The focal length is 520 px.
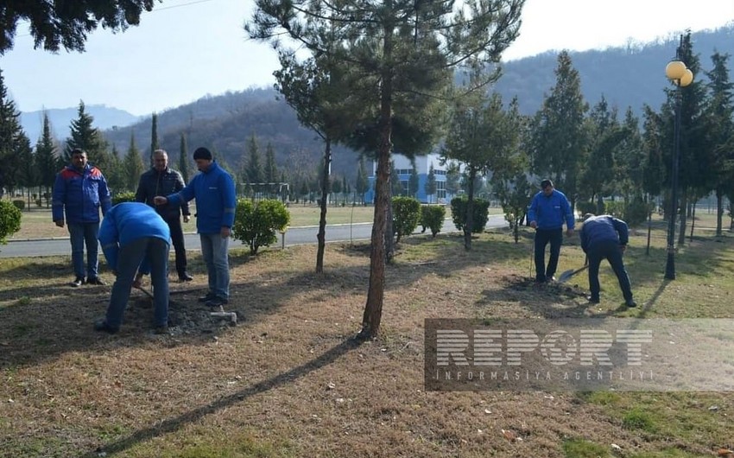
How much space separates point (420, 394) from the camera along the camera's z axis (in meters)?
4.39

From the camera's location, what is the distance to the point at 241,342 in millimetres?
5211

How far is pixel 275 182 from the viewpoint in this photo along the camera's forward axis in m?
65.1

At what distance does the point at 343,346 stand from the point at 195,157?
8.95ft

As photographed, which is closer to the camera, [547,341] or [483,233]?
[547,341]

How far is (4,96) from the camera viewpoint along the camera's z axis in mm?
36281

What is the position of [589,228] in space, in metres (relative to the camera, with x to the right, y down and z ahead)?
(3.63, -0.01, 8.55)

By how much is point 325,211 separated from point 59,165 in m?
40.1

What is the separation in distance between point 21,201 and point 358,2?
3985 centimetres

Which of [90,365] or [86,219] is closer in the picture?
[90,365]

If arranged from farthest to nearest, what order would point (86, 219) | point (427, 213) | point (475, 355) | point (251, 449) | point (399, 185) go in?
point (399, 185), point (427, 213), point (86, 219), point (475, 355), point (251, 449)

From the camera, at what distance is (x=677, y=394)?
4.68 m

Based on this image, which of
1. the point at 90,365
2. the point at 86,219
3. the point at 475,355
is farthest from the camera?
the point at 86,219

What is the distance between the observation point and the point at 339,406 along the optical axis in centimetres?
406

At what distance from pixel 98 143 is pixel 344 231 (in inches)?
1084

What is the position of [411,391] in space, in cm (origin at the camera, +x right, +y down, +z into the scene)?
(38, 137, 442)

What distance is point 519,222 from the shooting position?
875 inches

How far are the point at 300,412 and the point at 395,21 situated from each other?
12.7 ft

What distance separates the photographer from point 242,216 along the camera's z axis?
10.2 m

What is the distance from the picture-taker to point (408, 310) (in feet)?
23.3

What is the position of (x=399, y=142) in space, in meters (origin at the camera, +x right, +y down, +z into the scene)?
(0.72, -1.94, 11.70)

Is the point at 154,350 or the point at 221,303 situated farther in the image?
the point at 221,303

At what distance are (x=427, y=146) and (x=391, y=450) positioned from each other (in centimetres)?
938
